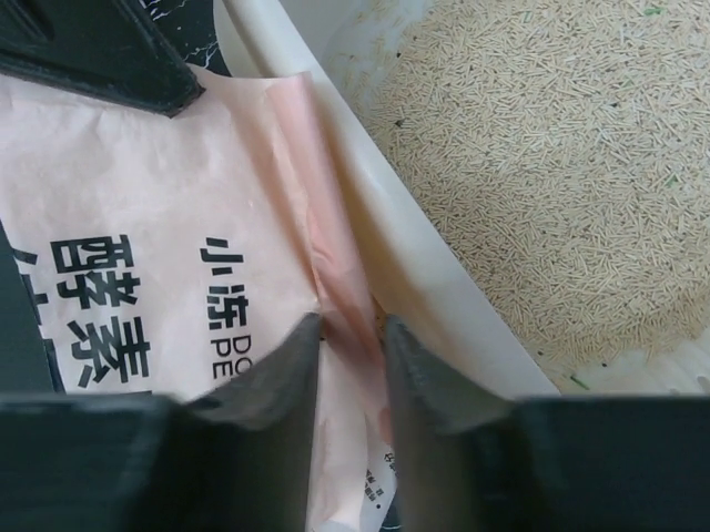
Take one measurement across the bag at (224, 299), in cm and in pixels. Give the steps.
Physical span ≈ 10.2 cm
Endpoints: (37, 317), (366, 287)
Span in the image = √((366 - 37)² + (317 - 287)²) = 330 px
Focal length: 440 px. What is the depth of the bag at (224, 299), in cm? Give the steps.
Depth = focal length × physical span / span in the image = 440 × 10.2 / 330 = 13.6 cm
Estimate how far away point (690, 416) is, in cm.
3.3
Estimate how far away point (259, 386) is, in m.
0.086
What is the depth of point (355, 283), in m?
0.145
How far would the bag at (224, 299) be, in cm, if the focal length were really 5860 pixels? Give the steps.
Depth = focal length × physical span / span in the image = 5860 × 10.2 / 330 = 181.1 cm
